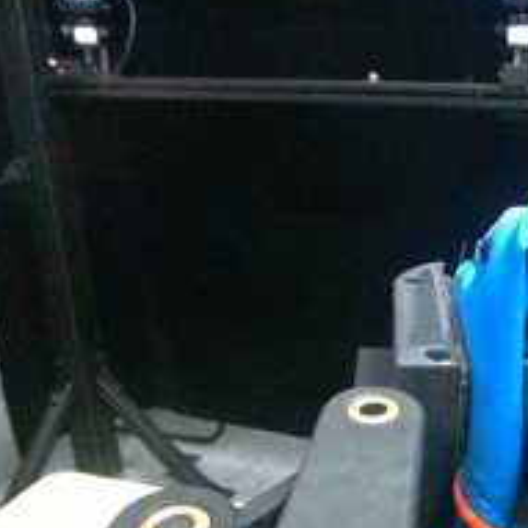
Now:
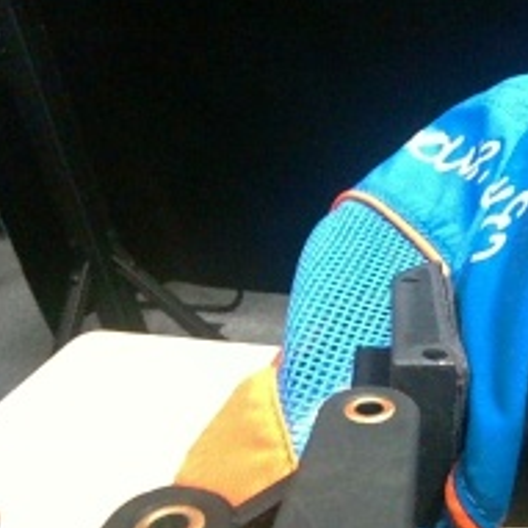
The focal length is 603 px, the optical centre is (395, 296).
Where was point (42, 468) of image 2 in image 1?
out of view
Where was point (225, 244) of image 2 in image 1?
[213, 375]
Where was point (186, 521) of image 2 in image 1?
on the gripper
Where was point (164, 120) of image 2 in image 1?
[170, 251]
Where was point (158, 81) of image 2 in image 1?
[170, 215]
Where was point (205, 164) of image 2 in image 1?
[204, 295]
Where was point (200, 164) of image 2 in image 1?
[199, 295]
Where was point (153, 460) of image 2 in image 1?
out of view
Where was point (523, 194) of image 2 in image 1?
moved
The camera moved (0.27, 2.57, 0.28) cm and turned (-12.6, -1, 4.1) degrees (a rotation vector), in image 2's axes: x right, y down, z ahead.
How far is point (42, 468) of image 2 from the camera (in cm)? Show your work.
Same point in image 1: out of view, so can't triangulate
Depth ≈ 47.0 cm
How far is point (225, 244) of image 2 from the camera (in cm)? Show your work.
Same point in image 1: (213, 375)
Lens distortion: small
Without the rotation = (213, 375) rotated by (12.6, 1, -4.1) degrees = (227, 254)
Shift in y = 254 − 244 = 10 px
Pixels from centre = 254 − 296 = -42 px
Depth = (focal length × move down − pixels from centre × move ahead) / shift = (603 × 2.57 − (-42) × 0.28) / 10 = (1549.71 − (-11.76)) / 10 = 1561.47 / 10 = 156.1 cm
